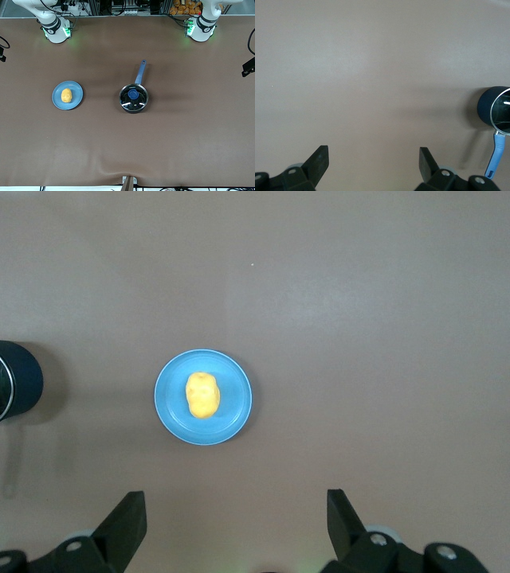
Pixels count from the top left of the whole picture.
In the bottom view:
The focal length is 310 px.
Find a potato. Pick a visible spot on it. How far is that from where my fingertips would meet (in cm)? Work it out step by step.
Where the fingertips would meet: pixel (236, 495), depth ~ 16.4 cm
Potato: pixel (203, 395), depth ~ 58.0 cm
Forward = object depth - fingertip depth = 58.0 - 16.4 = 41.6 cm
Right of the fingertips ~ -9.1 cm
Down from the fingertips ~ -3.7 cm
Straight-line distance = sqrt(forward**2 + right**2 + down**2) = sqrt(41.6**2 + (-9.1)**2 + (-3.7)**2) = 42.7 cm
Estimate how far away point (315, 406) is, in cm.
64.1
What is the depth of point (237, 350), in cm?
62.8
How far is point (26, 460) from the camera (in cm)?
66.8
